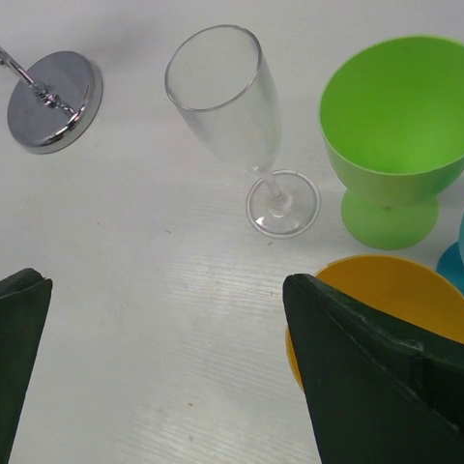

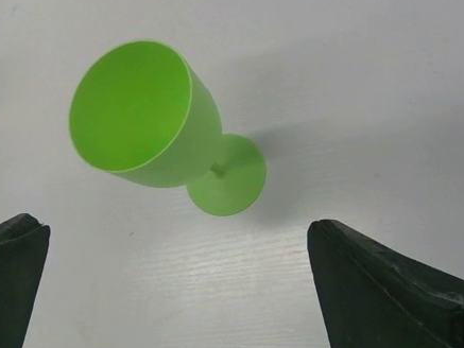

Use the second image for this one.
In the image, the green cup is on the left.
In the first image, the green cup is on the right.
